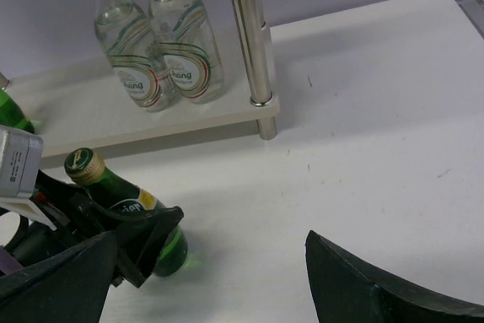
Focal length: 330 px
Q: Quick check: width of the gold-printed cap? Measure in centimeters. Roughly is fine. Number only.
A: 3
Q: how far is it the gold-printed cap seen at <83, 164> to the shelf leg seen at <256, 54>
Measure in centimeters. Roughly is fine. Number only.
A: 21
